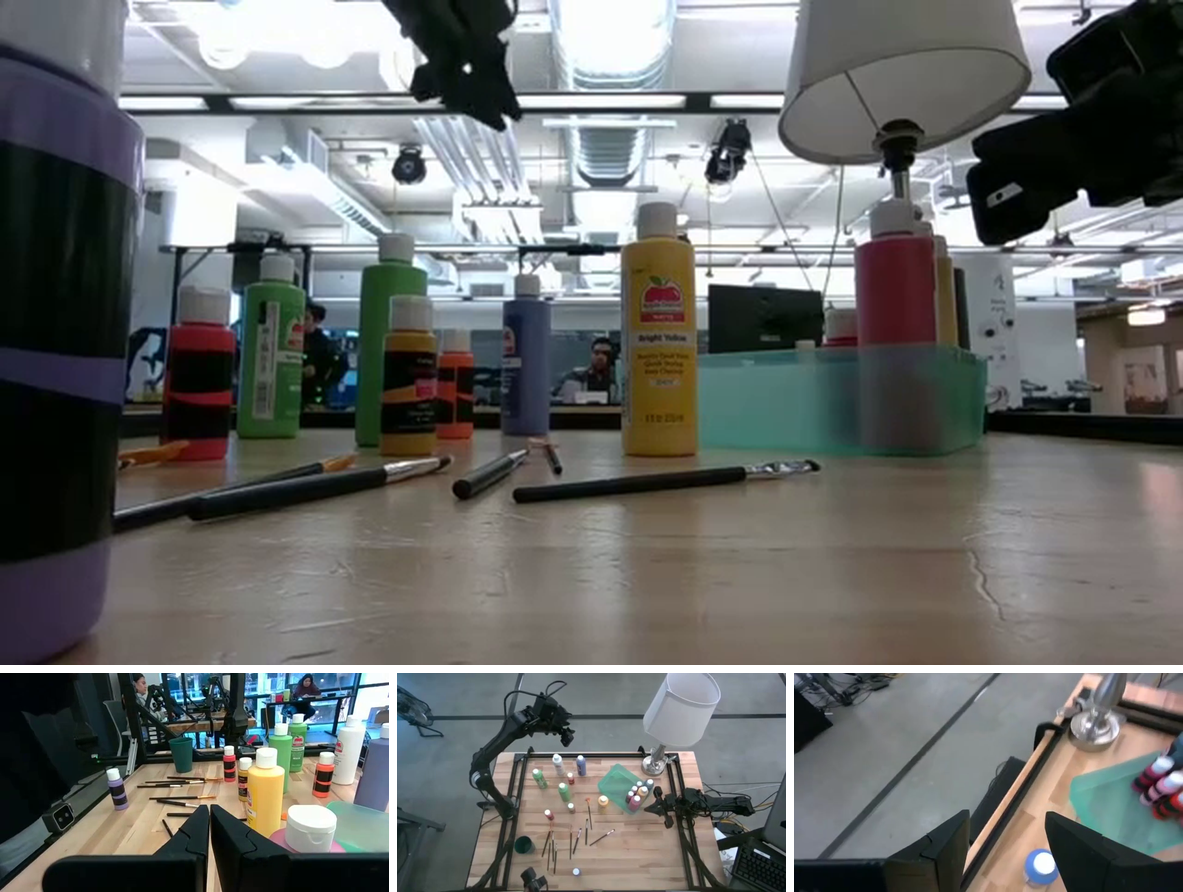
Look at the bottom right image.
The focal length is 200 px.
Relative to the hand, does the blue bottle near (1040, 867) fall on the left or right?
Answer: right
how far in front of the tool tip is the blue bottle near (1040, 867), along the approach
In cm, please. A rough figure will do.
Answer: 11
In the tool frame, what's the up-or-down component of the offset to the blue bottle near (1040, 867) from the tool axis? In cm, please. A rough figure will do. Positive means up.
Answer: -14
